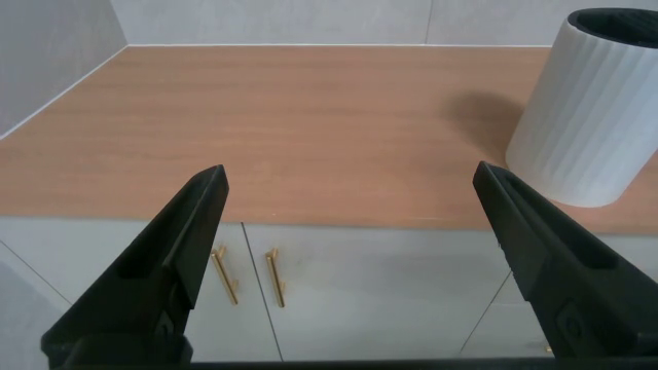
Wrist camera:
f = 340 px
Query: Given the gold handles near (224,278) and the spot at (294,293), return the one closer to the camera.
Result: gold handles near (224,278)
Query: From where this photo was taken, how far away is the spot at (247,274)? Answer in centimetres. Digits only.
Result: 56.1
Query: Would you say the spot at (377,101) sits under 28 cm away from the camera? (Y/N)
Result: N
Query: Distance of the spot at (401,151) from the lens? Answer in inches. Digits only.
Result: 21.0
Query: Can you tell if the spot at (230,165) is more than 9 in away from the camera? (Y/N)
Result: Y
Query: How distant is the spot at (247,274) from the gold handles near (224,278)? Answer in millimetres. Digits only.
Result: 45
